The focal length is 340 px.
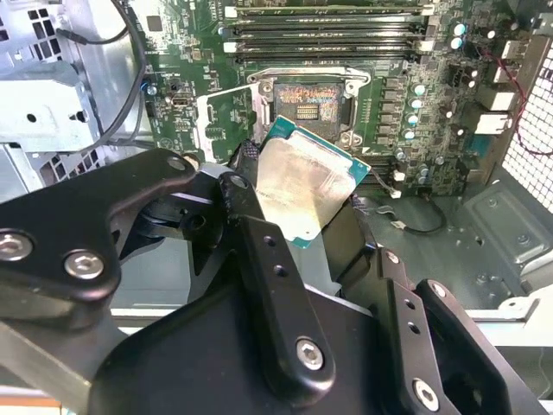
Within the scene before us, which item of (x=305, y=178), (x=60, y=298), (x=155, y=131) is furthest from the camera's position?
(x=155, y=131)

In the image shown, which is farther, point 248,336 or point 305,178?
point 305,178

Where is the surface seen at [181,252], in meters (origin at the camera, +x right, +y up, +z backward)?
(-0.080, -0.040, -0.293)

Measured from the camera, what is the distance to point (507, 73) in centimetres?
24.5

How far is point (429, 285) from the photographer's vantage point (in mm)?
109

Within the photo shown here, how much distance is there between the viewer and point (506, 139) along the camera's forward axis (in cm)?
27.9

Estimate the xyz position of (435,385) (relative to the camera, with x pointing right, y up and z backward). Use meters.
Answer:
(0.033, -0.037, -0.069)

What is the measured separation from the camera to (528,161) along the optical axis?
0.256 metres

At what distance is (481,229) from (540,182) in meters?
0.053

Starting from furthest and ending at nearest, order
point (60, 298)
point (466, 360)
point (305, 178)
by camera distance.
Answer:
1. point (305, 178)
2. point (466, 360)
3. point (60, 298)

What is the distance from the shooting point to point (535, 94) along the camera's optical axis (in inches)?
9.79

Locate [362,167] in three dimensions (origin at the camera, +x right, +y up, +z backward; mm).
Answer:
(36, 16, -141)

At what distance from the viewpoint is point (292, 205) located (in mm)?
145

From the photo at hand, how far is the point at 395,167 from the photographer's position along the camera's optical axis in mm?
319

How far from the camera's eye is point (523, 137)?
26.1cm

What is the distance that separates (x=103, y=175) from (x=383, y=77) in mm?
259

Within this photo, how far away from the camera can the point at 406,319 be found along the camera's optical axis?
85mm

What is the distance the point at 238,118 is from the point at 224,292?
0.253 meters

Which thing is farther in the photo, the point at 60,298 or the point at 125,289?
the point at 125,289

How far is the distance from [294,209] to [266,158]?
2.5 centimetres

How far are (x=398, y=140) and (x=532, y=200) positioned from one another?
4.52 inches

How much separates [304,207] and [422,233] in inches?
7.96

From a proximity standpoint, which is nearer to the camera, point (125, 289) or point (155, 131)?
point (125, 289)
